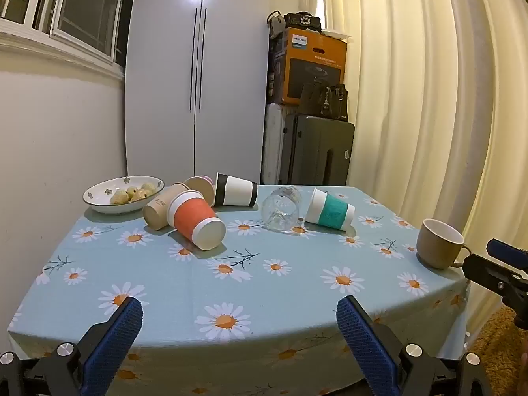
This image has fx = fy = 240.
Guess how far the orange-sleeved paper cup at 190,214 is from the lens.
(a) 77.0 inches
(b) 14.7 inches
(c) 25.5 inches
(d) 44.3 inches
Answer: (b)
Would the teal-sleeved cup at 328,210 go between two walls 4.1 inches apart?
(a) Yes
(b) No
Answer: (a)
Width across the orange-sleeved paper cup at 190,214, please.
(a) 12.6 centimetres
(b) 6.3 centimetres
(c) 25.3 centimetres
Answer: (b)
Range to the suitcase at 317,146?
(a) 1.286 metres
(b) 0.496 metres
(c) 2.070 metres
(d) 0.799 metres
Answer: (a)
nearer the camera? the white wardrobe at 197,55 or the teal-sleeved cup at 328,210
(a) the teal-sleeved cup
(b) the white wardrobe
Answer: (a)
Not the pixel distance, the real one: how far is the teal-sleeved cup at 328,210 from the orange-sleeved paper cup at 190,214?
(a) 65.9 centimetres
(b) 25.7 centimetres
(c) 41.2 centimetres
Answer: (b)
